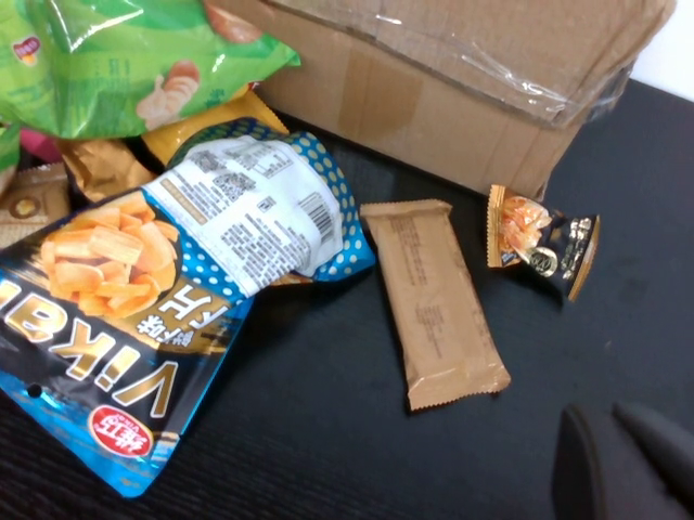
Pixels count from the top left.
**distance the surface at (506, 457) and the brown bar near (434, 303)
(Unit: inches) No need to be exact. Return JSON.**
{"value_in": 4}

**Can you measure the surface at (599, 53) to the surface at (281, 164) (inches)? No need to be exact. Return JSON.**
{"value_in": 7}

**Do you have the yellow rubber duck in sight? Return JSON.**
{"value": false}

